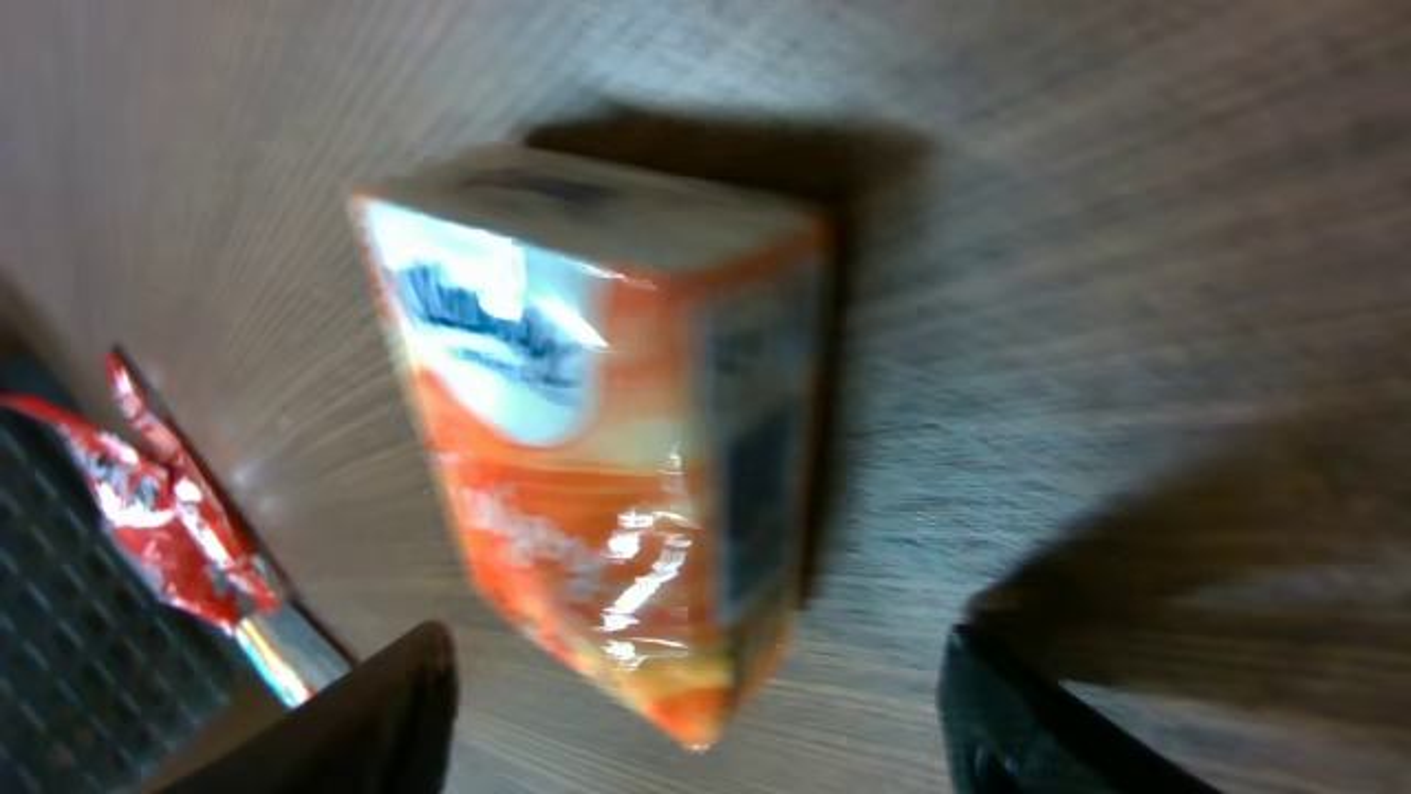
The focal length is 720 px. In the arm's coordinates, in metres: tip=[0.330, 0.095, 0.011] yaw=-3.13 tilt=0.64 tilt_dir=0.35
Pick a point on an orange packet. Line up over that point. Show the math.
Orange packet: pixel (600, 290)
Spot straight below the gripper: (697, 658)
Gap right in the picture ≈ -0.007 m
Gap up in the picture ≈ 0.053 m
Picture right, in the arm's axes = (cos(yaw), sin(yaw)) = (cos(-3.13), sin(-3.13)) = (-1.000, -0.012)
Picture up, in the arm's axes = (-sin(yaw), cos(yaw)) = (0.012, -1.000)
Move = gap right · picture right + gap up · picture up = -0.007 · (-1.000, -0.012) + 0.053 · (0.012, -1.000) = (0.008, -0.053) m
New position = tip + move = (0.330, 0.095) + (0.008, -0.053) = (0.338, 0.042) m
Length of the move = √(0.008² + (-0.053)²) = 0.054 m
Lined up before the move (within 0.02 m)? 0.054 ≥ 0.02, so no
